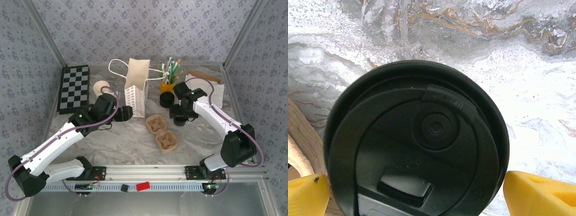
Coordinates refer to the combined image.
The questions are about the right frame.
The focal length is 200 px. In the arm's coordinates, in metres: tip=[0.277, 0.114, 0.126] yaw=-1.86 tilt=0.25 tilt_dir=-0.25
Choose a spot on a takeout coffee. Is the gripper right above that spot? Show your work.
Takeout coffee: at (418, 148)
Going straight down, the gripper lands at: (416, 182)
Offset right in the image ≈ 0.001 m
Offset up in the image ≈ 0.022 m
Image right, in the arm's axes = (cos(yaw), sin(yaw)) = (cos(-1.86), sin(-1.86)) = (-0.285, -0.958)
Image up, in the arm's axes = (-sin(yaw), cos(yaw)) = (0.958, -0.285)
Move = offset right × image right + offset up × image up = 0.001 × (-0.285, -0.958) + 0.022 × (0.958, -0.285) = (0.021, -0.007) m
New position = tip + move = (0.277, 0.114) + (0.021, -0.007) = (0.298, 0.107) m
Distance to move = √(0.021² + (-0.007)²) = 0.022 m
Lined up (within 0.02 m)? 0.022 ≥ 0.02, so no
